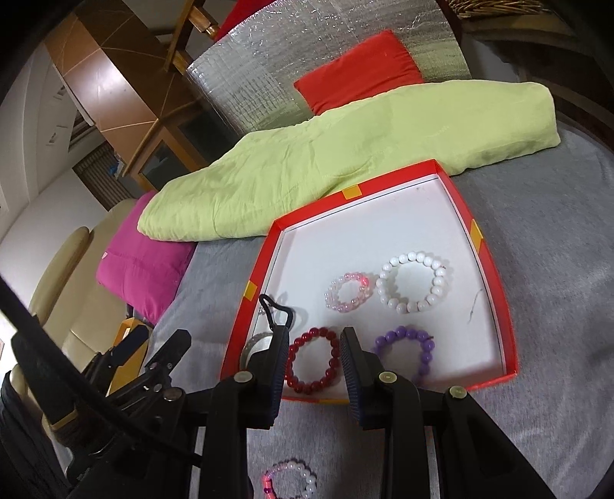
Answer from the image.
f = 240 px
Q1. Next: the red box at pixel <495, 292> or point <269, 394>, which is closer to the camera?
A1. point <269, 394>

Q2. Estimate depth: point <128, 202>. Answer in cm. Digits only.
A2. 88.2

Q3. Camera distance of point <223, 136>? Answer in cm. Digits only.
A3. 89.1

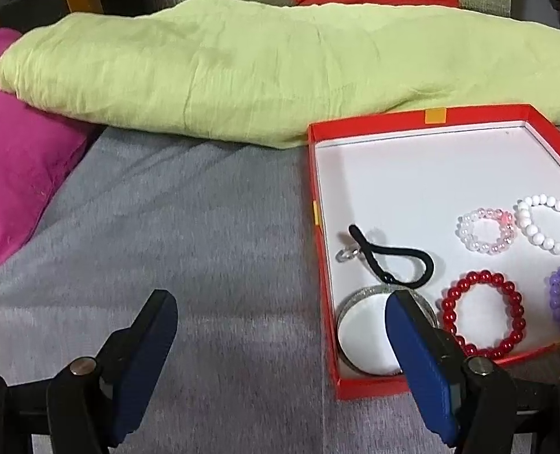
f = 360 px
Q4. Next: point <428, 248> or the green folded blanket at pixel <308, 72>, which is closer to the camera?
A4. point <428, 248>

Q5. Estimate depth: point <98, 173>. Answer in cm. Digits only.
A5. 39.0

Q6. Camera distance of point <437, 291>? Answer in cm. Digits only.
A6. 21.7

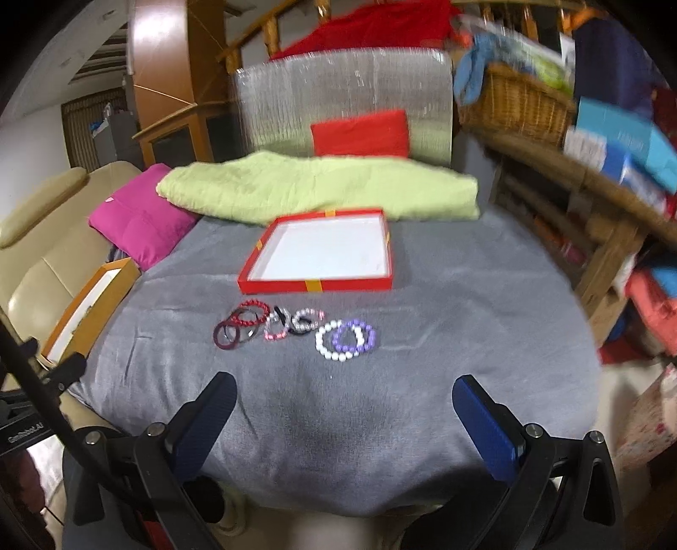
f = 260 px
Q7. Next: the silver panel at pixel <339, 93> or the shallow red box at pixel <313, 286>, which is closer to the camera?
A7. shallow red box

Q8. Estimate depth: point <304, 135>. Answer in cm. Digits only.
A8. 103.2

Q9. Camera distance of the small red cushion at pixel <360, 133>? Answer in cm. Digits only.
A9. 92.9

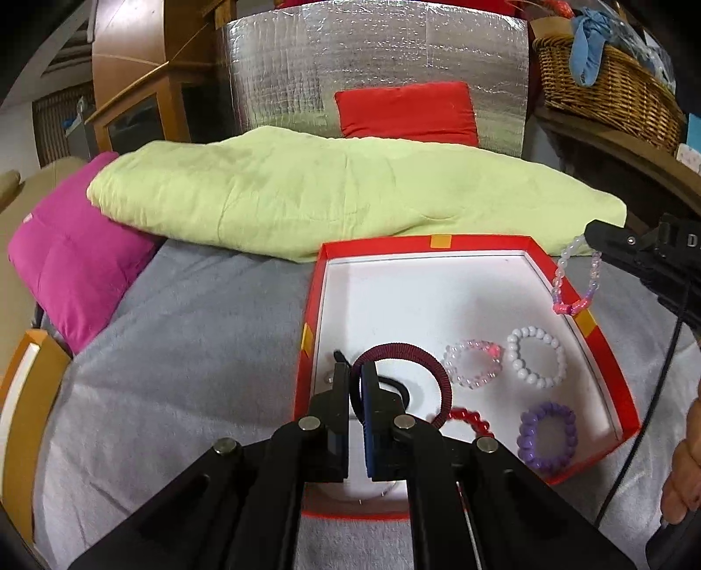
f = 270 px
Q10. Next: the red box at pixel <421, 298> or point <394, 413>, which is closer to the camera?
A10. point <394, 413>

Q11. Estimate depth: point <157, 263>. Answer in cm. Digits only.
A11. 34.1

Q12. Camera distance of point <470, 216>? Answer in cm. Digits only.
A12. 30.9

